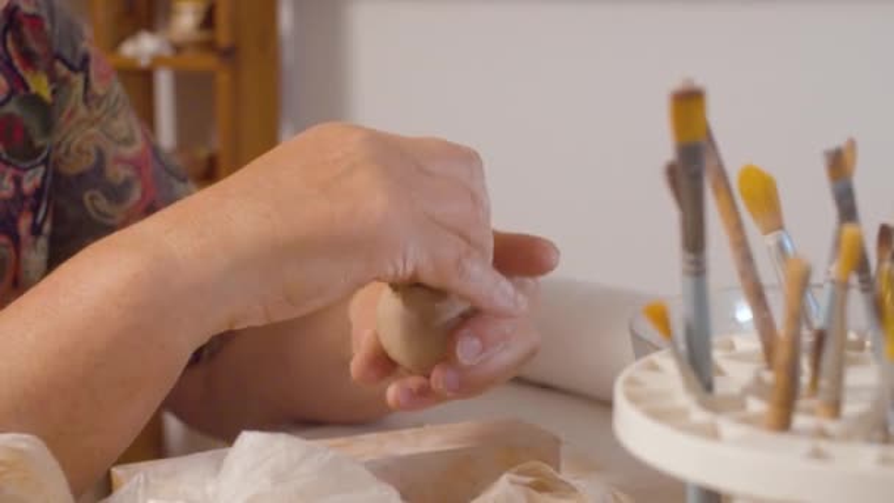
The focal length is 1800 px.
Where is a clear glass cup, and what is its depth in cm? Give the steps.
Pixel: (738, 315)
Edge pixels: (630, 327), (862, 303)
Apparent size = √((862 − 630)² + (327 − 303)²) = 233 px
Actual size ≈ 10.7 cm
Depth = focal length × actual size ÷ apparent size = 1800 × 10.7 ÷ 233 = 82.7 cm
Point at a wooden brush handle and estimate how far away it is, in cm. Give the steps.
Pixel: (740, 249)
Edge pixels: (707, 131), (772, 361)
Apparent size = √((772 − 707)² + (361 − 131)²) = 239 px
Actual size ≈ 9.7 cm
Depth = focal length × actual size ÷ apparent size = 1800 × 9.7 ÷ 239 = 73.1 cm
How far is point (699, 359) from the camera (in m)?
0.706
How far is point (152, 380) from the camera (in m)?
0.999
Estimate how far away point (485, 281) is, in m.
1.020
